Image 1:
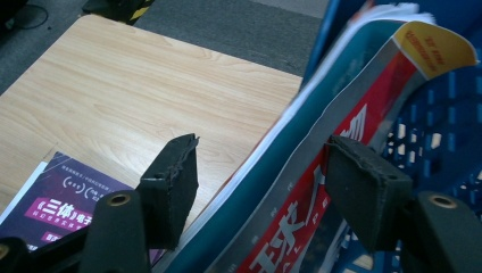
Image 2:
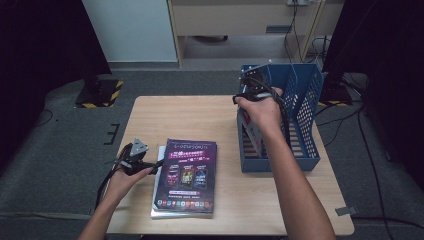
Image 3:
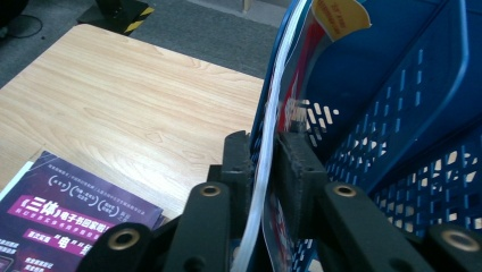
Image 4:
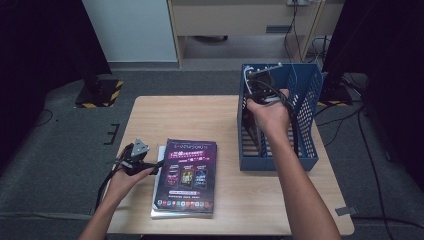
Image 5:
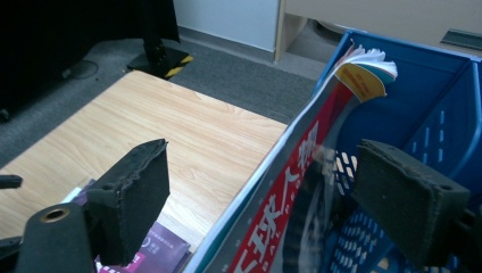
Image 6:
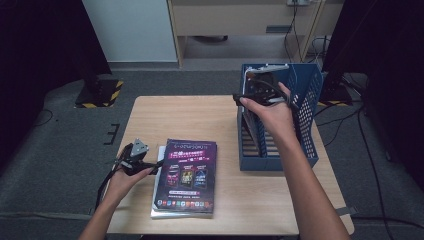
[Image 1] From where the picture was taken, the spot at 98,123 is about 39.4 centimeters away.
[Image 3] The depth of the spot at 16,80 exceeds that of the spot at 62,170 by 11.5 centimeters.
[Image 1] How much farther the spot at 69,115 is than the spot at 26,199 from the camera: 9.5 centimeters.
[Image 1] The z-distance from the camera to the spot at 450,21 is 14.2 centimeters.
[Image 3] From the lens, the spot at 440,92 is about 9.8 centimeters away.
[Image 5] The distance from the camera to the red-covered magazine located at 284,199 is 14.8 centimeters.
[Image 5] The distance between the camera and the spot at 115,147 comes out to 46.5 centimeters.
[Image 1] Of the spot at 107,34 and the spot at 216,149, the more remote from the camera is the spot at 107,34.
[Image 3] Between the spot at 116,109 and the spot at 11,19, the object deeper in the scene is the spot at 11,19.
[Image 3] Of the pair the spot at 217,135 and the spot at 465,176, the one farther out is the spot at 217,135.
